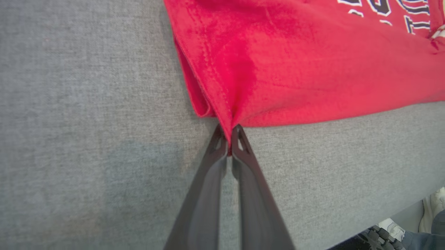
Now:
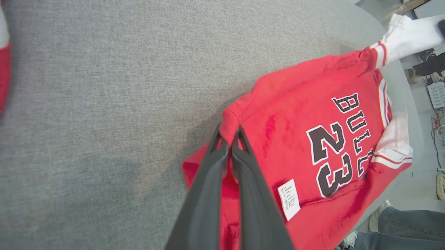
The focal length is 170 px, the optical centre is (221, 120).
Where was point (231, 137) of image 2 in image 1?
moved
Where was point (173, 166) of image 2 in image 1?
[155, 29]
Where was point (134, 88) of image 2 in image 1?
out of view
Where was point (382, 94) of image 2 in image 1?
out of view
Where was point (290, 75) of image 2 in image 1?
out of view
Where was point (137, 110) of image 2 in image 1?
out of view
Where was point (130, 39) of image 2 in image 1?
out of view
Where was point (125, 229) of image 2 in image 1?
[80, 91]
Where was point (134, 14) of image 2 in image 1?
out of view
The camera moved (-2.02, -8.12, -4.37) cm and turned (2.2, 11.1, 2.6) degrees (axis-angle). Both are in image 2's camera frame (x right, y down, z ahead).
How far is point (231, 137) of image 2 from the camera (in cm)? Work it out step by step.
Match in image 1: it moved, so can't triangulate
Depth by eye ≈ 9.1 cm
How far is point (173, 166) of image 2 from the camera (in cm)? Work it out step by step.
Match in image 1: (155, 29)
Lens distortion: small
Without the rotation = (155, 29) rotated by (-2.2, -11.1, -2.6) degrees = (111, 32)
Parallax in y = 32 − 166 = -134 px
Pixels from centre = 32 − 120 = -88 px
Depth = (focal length × move down − pixels from centre × move ahead) ÷ parallax = (170 × (-8.12) − (-88) × (-4.37)) ÷ (-134) = (-1380.4 − 384.56) ÷ (-134) = -1764.96 ÷ (-134) = 13.2 cm
